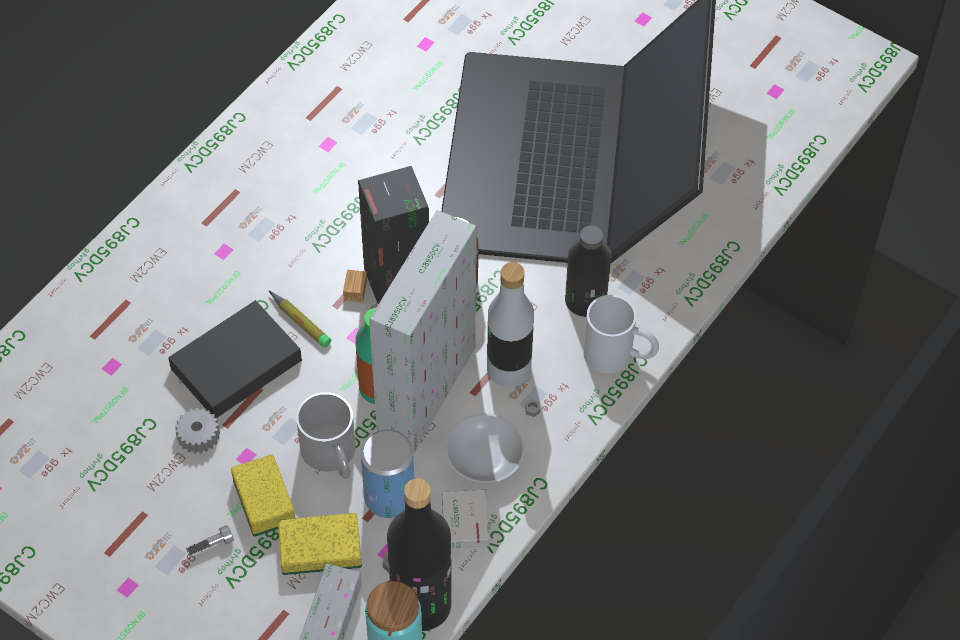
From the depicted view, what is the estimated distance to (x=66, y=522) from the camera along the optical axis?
272.6 centimetres

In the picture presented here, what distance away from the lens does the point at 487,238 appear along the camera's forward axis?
295.9 cm

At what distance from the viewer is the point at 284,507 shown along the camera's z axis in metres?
2.70

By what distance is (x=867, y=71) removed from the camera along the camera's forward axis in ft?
10.31

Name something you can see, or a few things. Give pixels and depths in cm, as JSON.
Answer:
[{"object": "box", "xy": [390, 224], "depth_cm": 275.0}]

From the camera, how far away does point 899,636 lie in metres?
3.52

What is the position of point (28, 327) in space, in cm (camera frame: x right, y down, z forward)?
(-61.6, 1.0, 288.8)

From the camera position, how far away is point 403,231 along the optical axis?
109.18 inches

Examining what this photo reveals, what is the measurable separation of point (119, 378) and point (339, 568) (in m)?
0.43

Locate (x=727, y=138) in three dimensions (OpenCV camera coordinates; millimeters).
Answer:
(359, -264, 3073)

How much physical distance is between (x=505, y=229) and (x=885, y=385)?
1.10 metres

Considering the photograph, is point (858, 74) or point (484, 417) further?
point (858, 74)

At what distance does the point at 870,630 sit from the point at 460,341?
921mm

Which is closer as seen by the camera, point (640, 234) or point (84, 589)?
point (84, 589)

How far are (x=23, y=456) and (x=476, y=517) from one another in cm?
60.3

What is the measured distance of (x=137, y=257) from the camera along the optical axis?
2.95 meters

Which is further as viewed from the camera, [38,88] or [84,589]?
[38,88]

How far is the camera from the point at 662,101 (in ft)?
9.74
